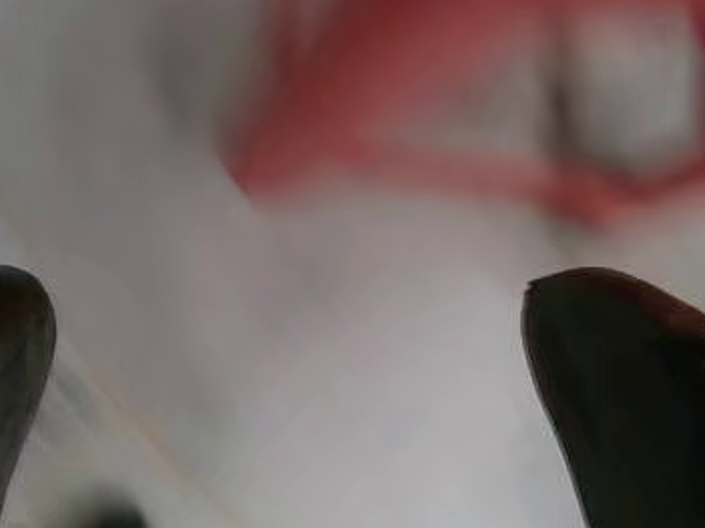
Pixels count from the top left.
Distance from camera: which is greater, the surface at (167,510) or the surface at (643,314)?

surface at (167,510)

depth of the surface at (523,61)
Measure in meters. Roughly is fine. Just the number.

0.76

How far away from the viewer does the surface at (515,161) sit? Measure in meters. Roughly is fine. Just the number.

0.75

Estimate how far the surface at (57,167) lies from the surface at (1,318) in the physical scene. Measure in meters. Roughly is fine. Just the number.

0.58

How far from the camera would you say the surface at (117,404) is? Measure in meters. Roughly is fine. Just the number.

0.62

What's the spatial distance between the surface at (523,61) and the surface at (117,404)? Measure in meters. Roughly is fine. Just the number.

0.47

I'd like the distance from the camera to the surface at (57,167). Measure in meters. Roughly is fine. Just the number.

0.62

